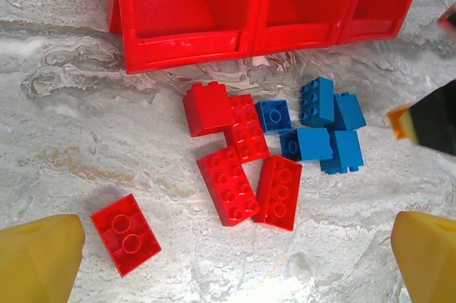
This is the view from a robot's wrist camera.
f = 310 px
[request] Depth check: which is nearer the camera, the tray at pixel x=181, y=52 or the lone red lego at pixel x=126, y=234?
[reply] lone red lego
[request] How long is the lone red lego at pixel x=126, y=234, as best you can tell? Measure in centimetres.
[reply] 4.7
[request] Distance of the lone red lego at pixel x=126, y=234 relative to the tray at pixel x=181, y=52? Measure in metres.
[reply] 0.151
